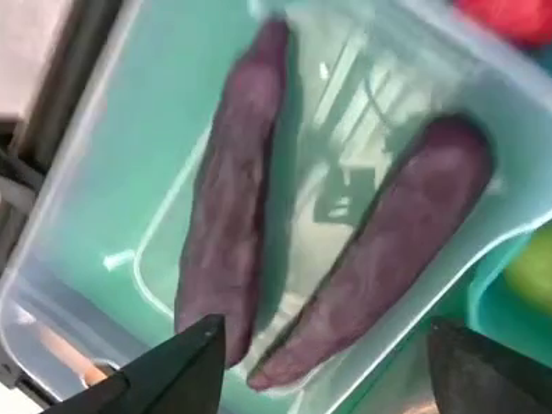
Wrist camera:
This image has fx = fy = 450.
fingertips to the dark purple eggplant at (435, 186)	4.0 centimeters right, 2.4 centimeters up, 6.0 centimeters forward
